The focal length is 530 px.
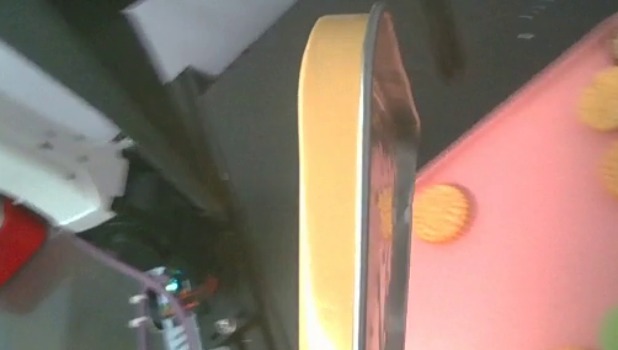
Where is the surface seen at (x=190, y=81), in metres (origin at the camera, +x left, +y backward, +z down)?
(0.160, -0.727, -0.126)

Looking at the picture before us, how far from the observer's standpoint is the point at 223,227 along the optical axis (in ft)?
1.81

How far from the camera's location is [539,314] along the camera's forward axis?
13.08 inches

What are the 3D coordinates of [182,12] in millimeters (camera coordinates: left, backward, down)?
(164, -702, -211)

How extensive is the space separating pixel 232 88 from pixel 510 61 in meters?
0.34

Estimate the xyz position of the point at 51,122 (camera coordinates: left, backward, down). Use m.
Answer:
(0.193, -0.403, -0.039)

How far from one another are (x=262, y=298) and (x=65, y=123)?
1.475ft

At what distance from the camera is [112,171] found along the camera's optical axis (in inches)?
16.37

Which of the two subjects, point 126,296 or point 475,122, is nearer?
point 475,122

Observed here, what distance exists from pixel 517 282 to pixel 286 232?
220 mm

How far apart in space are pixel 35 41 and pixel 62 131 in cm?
30.1

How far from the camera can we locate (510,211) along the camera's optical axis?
37.3 centimetres

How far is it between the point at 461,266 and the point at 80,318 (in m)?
0.48

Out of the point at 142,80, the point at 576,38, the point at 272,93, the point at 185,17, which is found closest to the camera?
the point at 142,80

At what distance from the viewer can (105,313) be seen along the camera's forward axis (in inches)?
24.32

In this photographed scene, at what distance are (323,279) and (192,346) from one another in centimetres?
46.5

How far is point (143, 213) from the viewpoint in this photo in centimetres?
43.2

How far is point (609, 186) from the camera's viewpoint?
0.33m

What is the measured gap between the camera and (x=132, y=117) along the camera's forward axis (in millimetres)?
141

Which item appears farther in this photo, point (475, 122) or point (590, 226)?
point (475, 122)

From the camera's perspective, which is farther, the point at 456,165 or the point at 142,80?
the point at 456,165

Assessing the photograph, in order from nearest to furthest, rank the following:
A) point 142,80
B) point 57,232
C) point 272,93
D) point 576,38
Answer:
point 142,80
point 576,38
point 272,93
point 57,232

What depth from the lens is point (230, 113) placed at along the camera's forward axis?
0.64 metres
